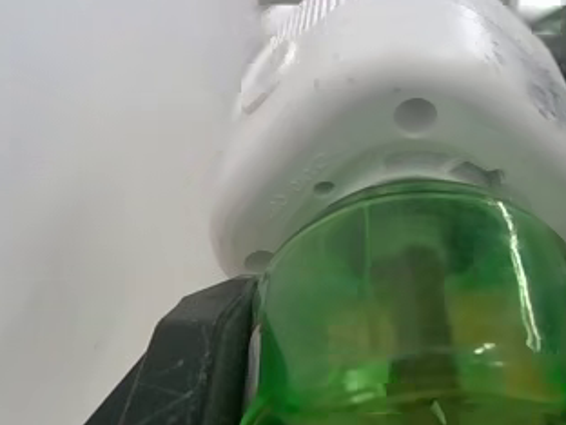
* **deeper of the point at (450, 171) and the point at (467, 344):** The point at (450, 171)
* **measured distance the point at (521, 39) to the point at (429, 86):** 2.9 cm
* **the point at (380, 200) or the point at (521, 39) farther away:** The point at (521, 39)
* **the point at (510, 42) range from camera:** 10.0 cm
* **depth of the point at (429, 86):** 8.8 cm
